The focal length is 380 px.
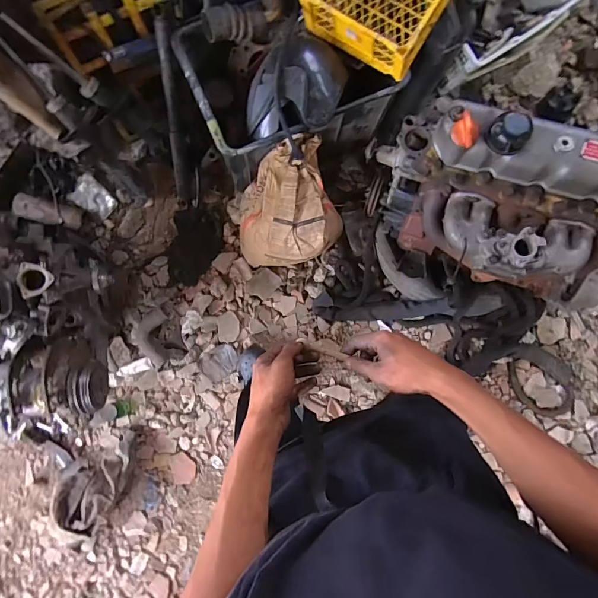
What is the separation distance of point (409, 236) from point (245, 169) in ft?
1.814

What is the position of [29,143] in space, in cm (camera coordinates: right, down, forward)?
(-92.5, -53.6, 130.7)

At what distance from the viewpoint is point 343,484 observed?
0.401 m

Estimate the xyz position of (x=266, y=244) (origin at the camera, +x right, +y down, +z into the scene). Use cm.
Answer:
(-10.4, -17.3, 119.7)

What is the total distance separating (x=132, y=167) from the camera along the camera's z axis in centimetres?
132.9

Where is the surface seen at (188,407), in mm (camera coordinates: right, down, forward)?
(-411, 407, 1421)

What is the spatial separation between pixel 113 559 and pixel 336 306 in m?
1.228

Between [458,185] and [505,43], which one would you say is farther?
[505,43]

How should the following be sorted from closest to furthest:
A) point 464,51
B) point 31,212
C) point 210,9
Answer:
point 210,9 → point 464,51 → point 31,212

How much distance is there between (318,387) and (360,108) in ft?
3.110

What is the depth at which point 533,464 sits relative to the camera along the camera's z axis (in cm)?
35.8

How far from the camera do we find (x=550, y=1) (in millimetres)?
1183

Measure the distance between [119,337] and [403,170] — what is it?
3.778 feet

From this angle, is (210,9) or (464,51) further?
(464,51)

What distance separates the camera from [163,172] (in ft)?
4.446

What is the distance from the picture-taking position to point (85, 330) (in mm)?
1018

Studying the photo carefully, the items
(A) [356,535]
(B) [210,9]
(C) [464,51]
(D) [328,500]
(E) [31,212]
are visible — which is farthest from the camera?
(E) [31,212]

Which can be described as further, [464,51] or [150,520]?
[150,520]

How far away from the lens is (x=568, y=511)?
13.32 inches

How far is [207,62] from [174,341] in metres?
0.953

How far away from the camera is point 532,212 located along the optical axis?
849 mm

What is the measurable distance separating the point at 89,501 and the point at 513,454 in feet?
4.449

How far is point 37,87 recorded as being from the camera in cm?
103.6
